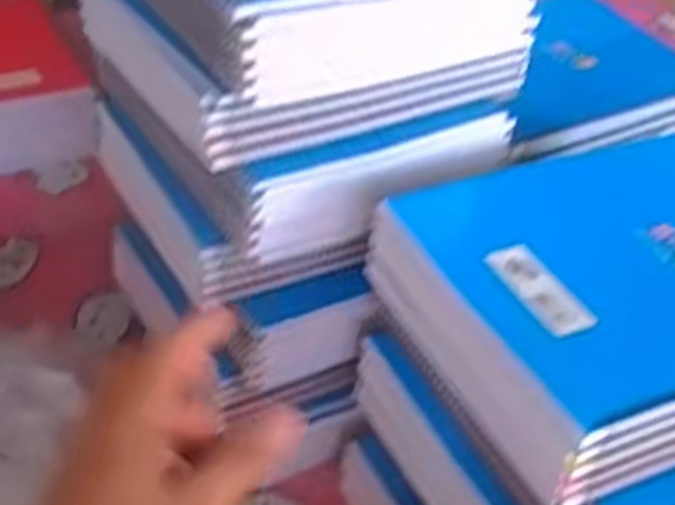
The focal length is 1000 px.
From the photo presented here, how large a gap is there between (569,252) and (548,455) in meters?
0.141

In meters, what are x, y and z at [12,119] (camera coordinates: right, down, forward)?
(-0.346, -0.141, 1.071)

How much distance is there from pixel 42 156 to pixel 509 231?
0.657 m

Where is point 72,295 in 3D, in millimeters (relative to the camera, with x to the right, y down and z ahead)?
(-254, 41, 960)

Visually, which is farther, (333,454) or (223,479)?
(333,454)

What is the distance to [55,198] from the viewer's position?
3.478 ft

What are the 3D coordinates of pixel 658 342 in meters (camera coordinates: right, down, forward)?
(0.171, 0.048, 0.535)

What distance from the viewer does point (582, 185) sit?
649 mm

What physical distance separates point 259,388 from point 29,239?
1.303 ft

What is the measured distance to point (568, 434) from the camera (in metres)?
0.484

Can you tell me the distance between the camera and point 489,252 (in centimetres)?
58.3

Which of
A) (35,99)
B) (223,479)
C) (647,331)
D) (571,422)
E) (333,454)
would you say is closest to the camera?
(223,479)

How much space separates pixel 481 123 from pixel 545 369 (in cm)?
24.7

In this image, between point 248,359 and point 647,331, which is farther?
point 248,359

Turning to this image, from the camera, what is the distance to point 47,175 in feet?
3.560

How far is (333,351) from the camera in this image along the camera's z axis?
0.730 metres

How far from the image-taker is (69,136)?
1097 mm

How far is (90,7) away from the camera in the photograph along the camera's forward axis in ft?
2.365

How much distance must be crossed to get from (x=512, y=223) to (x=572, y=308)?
7.9 centimetres

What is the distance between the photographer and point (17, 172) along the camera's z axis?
108.8 centimetres

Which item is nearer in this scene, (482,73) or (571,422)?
(571,422)

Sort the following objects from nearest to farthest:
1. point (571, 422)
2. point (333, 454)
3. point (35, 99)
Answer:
point (571, 422), point (333, 454), point (35, 99)

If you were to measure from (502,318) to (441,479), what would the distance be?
0.146 metres
